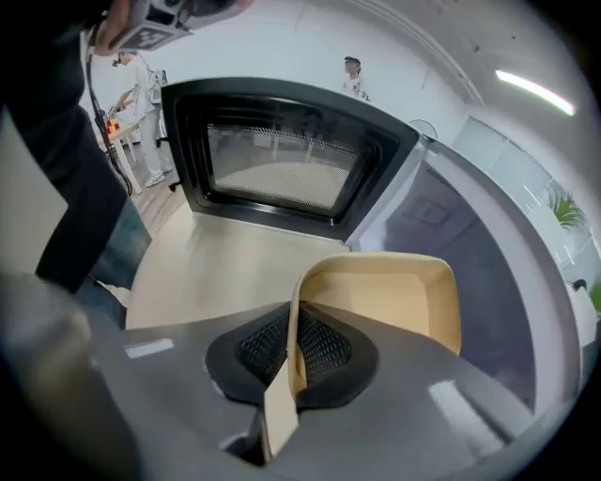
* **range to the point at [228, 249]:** 25.0 cm
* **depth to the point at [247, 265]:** 24.4 cm
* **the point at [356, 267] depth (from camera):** 12.7 cm
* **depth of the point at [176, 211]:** 25.5 cm
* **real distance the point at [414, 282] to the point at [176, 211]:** 44.0 cm
